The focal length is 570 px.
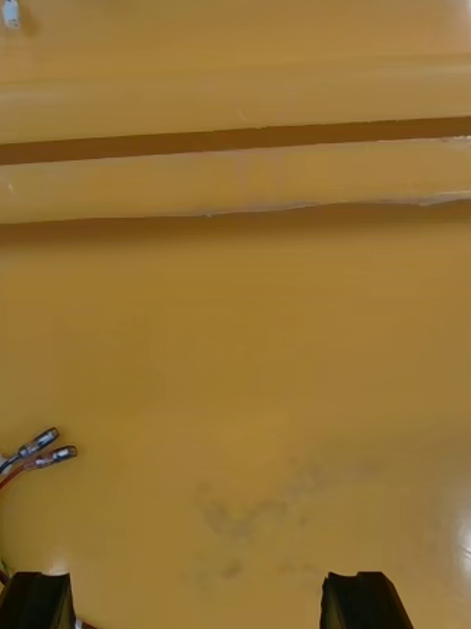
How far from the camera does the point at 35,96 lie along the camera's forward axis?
0.140m

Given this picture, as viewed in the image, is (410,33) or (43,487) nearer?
(410,33)

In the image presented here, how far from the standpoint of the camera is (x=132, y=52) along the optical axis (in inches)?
7.66

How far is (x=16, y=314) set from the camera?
217 mm

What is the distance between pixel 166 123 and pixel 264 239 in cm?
8.0

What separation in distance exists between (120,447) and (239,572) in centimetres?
7.8

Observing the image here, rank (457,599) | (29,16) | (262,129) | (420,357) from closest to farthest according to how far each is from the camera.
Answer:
1. (262,129)
2. (29,16)
3. (420,357)
4. (457,599)

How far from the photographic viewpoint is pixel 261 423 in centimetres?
23.1

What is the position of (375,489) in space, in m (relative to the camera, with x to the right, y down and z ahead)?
(0.059, 0.073, 0.240)

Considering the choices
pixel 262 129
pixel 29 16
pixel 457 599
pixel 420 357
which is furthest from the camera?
pixel 457 599

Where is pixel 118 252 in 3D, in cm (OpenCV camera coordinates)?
(-4.5, -2.3, 21.3)

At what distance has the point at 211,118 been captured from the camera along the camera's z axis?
0.466ft

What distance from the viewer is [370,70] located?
5.55 inches

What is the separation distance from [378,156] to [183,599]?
206 millimetres

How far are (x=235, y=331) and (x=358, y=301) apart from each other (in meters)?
0.049

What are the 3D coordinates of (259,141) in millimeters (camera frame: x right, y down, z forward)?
(6, -44, 144)

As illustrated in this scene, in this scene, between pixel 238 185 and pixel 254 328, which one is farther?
pixel 254 328

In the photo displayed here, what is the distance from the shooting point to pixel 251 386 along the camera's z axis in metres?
0.227

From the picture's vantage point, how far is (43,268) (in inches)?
8.38

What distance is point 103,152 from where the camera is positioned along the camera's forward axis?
0.143 meters

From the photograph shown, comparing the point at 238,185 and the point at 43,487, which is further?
the point at 43,487

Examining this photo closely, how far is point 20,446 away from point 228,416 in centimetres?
8.7

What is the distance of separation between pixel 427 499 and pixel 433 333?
2.87 inches
